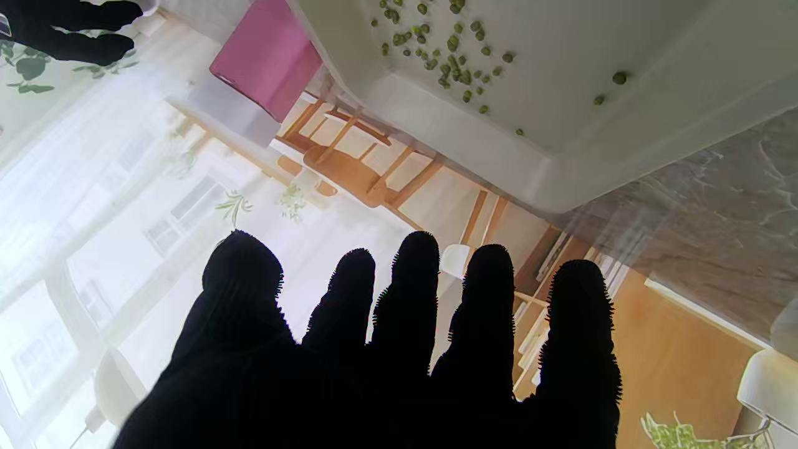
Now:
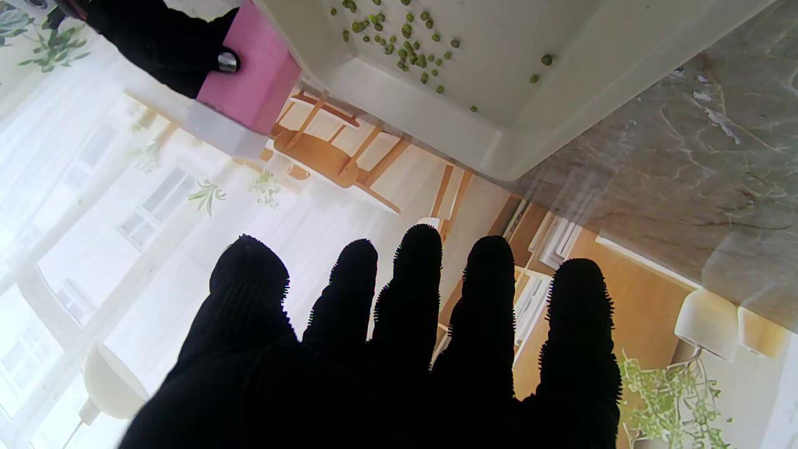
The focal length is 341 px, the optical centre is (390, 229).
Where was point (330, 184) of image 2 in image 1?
[357, 203]
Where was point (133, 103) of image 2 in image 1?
[172, 112]
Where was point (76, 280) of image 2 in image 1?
[99, 282]
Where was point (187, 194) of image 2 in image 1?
[214, 204]
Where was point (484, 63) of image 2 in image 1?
[539, 82]
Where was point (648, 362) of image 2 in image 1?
[704, 431]
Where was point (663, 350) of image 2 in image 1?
[723, 417]
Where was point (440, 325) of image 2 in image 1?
hidden
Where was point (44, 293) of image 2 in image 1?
[68, 291]
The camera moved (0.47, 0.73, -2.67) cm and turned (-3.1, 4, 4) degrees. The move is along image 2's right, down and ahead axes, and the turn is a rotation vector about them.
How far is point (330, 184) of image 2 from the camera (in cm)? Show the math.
In image 1: (357, 203)
Lens distortion: small
Corrected for the turn = (357, 203) rotated by (3.1, -4, -4) degrees = (330, 187)
Parallax in y = 187 - 184 = 3 px, too small to triangulate
Depth ≈ 55.6 cm
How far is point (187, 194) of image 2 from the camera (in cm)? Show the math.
In image 1: (214, 204)
Lens distortion: small
Corrected for the turn = (214, 204) rotated by (3.1, -4, -4) degrees = (180, 198)
Parallax in x = 180 - 187 = -7 px, too small to triangulate
Depth ≈ 59.8 cm
